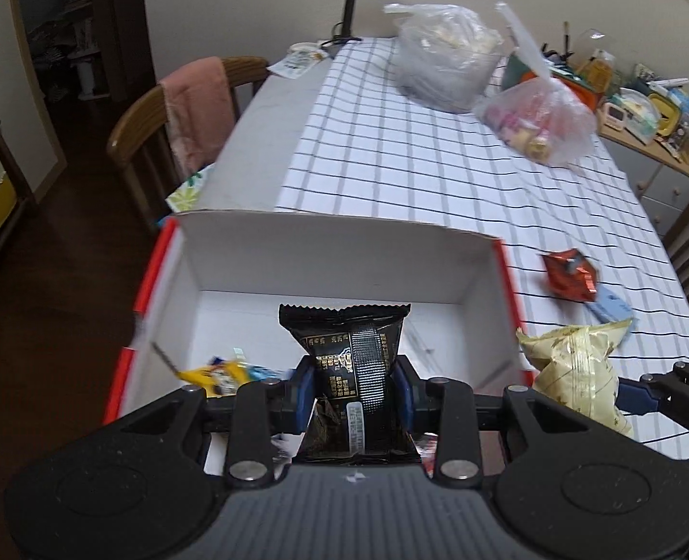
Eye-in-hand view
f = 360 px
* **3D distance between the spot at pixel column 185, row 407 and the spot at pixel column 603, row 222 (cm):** 64.2
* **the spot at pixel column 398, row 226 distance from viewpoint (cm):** 28.3
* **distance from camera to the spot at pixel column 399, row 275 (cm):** 33.1
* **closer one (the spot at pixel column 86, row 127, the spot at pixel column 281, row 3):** spot at pixel column 281, row 3
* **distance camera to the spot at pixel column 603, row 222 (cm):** 49.0
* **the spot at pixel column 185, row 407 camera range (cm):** 8.2
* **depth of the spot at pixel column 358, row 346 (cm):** 13.5
